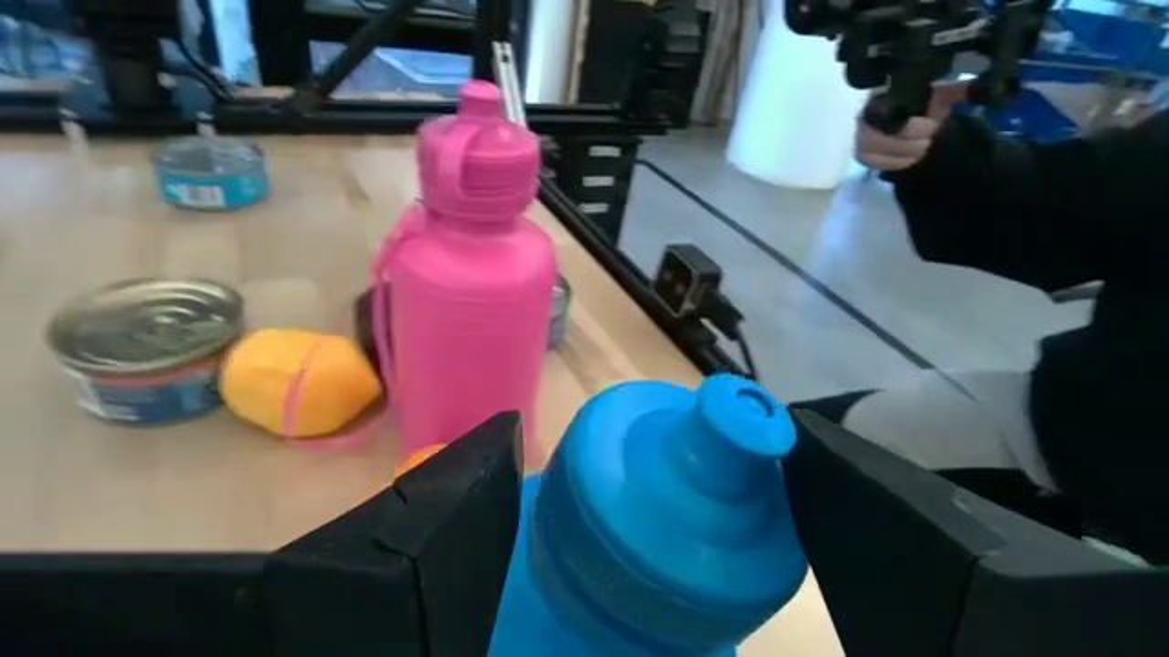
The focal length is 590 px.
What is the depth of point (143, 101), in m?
0.56
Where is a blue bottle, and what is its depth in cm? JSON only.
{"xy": [660, 564], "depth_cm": 8.6}
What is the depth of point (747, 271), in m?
2.16
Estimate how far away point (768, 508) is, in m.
0.09
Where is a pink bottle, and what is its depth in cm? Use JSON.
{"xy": [464, 265], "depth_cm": 22.4}
